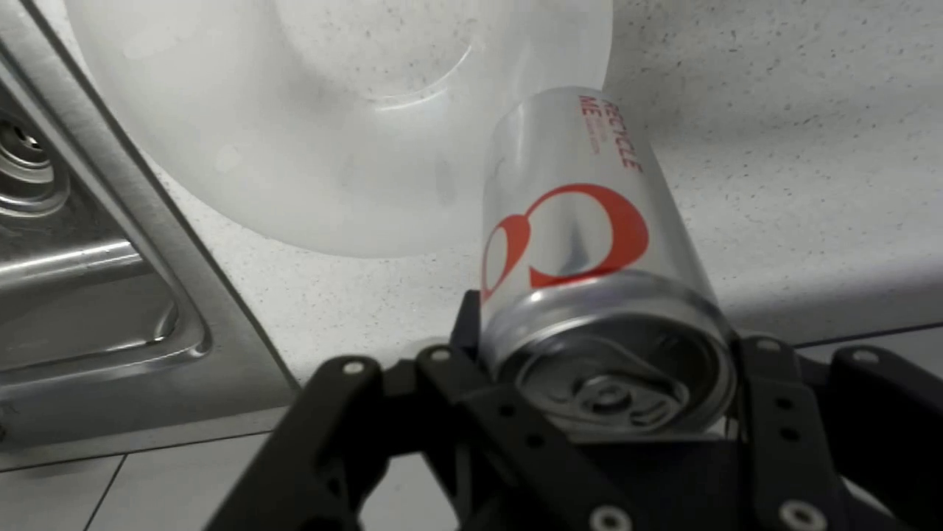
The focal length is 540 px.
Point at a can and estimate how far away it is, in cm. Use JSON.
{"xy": [607, 336], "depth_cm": 11.9}
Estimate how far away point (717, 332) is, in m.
0.120
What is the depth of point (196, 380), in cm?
46.4
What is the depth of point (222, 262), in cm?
38.1
